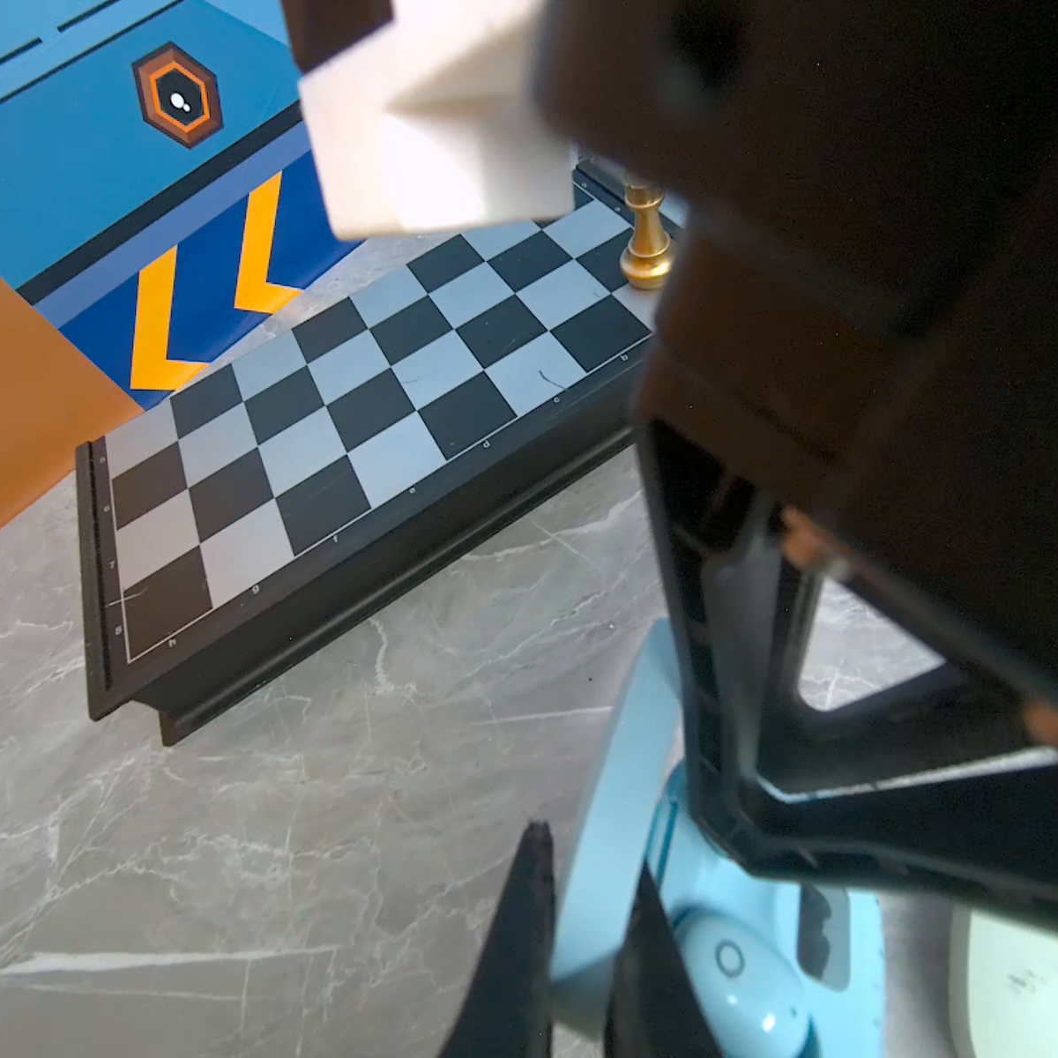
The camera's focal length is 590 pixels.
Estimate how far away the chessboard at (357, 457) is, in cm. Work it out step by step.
Actual span ~ 27.6 cm
Edge pixels: (85, 619), (640, 290)
Span in the image = sqrt((640 - 85)**2 + (619 - 290)**2) = 645 px
Depth = focal length * actual span / span in the image = 590 * 27.6 / 645 = 25.2 cm
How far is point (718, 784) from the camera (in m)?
0.088
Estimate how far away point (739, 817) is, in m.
0.089
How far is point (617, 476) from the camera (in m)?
0.278
